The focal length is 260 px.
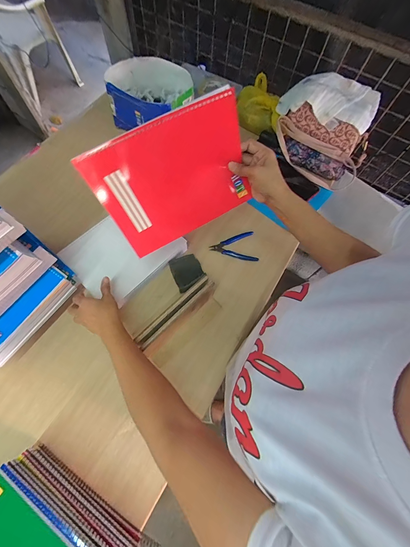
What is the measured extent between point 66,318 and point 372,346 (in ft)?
1.965

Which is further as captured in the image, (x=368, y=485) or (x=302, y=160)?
(x=302, y=160)

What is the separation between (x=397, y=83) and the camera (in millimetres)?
691

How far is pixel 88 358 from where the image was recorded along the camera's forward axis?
1.892 ft

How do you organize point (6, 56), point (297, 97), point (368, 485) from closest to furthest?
point (368, 485), point (297, 97), point (6, 56)

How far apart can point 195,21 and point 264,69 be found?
271 millimetres

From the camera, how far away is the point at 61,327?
593mm

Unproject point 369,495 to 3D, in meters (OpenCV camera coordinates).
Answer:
(0.094, 0.127, 0.158)

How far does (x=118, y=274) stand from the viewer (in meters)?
0.625

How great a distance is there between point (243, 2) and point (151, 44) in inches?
17.86

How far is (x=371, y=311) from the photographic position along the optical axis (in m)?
0.219

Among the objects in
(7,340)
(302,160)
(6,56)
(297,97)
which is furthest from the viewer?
(6,56)

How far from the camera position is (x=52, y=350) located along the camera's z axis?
0.585m

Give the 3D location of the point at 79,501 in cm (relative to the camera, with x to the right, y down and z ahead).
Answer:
(-21.0, 37.7, 44.2)

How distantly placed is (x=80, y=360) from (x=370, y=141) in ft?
3.523

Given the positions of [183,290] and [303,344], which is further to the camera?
[183,290]

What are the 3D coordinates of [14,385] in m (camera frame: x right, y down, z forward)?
(-0.421, 0.246, 0.567)

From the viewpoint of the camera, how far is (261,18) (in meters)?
0.680

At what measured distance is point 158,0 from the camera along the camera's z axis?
793 mm

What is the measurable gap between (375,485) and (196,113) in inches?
16.45

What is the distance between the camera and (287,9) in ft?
2.111

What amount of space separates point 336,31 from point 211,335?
0.828m

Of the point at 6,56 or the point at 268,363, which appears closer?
the point at 268,363
